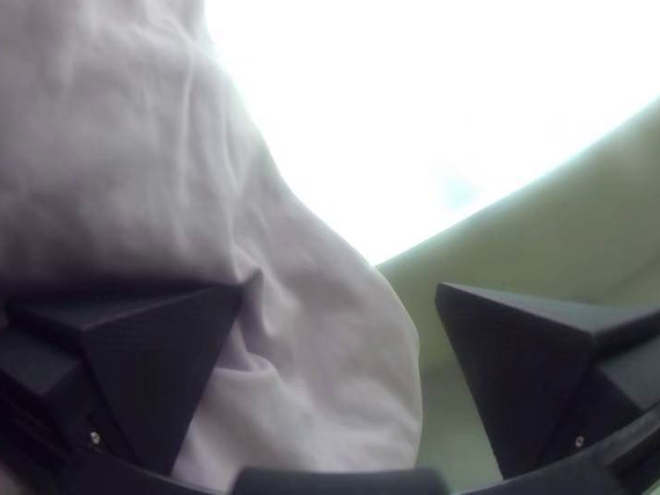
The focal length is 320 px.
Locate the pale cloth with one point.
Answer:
(303, 367)

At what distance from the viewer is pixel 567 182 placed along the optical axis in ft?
1.634

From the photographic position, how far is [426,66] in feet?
1.325

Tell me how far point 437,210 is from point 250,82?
1.359ft

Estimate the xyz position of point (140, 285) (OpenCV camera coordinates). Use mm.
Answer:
(-53, 12, 77)

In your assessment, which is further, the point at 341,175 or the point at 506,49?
the point at 341,175

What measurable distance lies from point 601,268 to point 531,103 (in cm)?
60.4

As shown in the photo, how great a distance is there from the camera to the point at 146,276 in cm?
7.7

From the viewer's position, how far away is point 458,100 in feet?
1.426

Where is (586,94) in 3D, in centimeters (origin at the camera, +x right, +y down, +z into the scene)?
(45.8, -25.5, 37.0)

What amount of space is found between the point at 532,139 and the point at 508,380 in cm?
55.3

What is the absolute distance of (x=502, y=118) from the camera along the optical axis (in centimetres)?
44.1

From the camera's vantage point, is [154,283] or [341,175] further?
[341,175]

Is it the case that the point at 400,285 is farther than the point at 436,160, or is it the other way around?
the point at 400,285

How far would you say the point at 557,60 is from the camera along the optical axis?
13.52 inches

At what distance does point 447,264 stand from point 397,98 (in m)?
0.390

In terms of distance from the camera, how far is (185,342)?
0.073 metres

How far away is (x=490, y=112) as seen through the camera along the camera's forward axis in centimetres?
43.8
